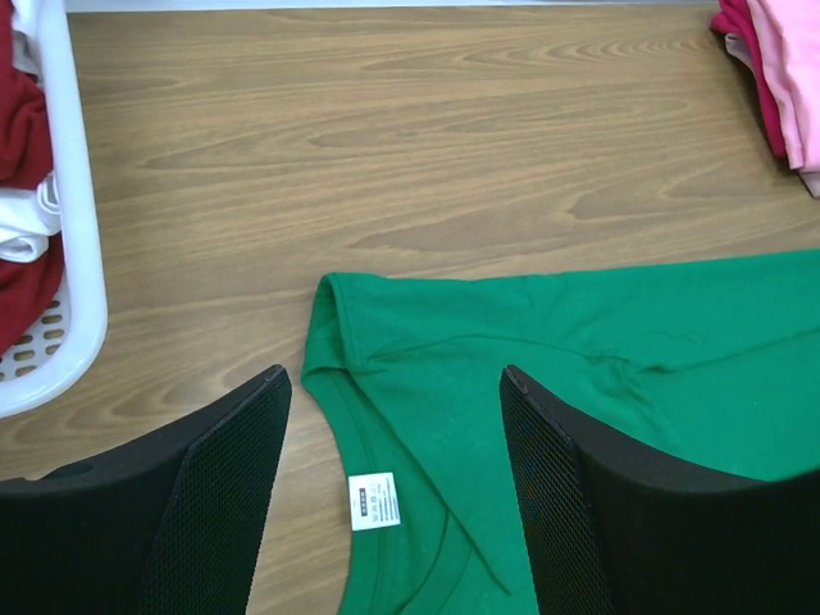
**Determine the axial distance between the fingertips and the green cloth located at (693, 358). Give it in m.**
0.144

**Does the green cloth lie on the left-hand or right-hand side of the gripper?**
right

